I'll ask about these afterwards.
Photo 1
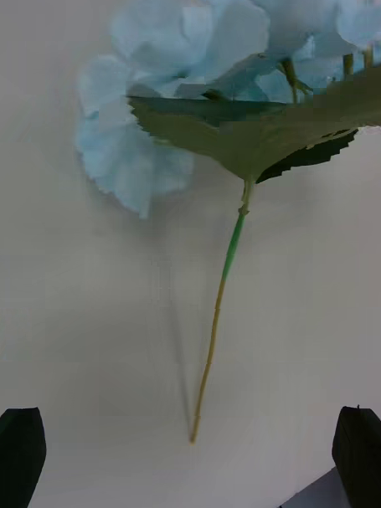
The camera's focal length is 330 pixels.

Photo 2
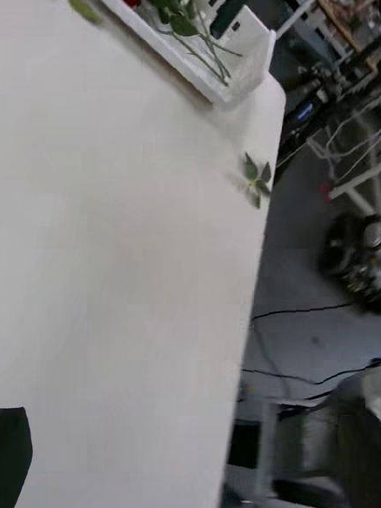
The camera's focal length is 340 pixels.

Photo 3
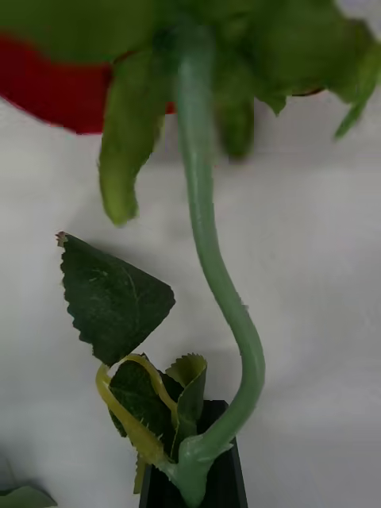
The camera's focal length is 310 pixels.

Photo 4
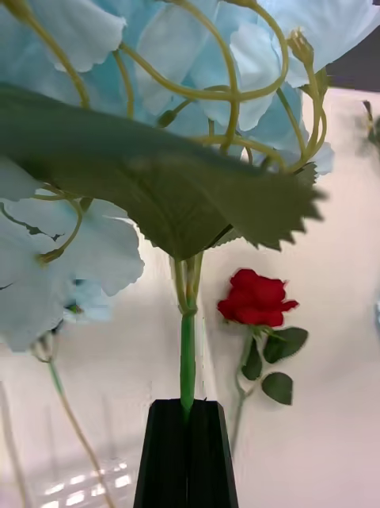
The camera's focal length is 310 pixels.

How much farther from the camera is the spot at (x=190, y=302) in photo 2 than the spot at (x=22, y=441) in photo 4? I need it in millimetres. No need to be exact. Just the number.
154

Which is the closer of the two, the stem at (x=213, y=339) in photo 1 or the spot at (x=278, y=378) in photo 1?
stem at (x=213, y=339) in photo 1

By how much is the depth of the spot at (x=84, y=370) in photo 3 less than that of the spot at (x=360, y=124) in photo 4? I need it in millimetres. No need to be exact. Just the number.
414

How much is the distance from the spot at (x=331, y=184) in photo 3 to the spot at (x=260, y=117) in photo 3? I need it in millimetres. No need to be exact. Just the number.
29

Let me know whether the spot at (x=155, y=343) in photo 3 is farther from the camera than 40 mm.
Yep

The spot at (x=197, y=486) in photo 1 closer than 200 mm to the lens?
Nope

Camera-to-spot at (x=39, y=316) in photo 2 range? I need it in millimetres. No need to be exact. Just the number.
332

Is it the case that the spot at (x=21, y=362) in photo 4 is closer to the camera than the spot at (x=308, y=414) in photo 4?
Yep

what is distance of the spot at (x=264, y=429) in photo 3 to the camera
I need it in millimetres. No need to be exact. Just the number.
104

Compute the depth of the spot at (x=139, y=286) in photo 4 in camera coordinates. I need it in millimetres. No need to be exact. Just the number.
365

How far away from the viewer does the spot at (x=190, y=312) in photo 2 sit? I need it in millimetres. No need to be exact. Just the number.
454

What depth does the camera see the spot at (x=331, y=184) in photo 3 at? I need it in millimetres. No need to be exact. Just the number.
91

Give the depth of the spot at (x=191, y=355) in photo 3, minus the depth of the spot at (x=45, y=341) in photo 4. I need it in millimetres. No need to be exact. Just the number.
-226

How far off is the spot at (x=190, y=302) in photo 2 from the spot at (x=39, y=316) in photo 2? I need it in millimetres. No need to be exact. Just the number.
197

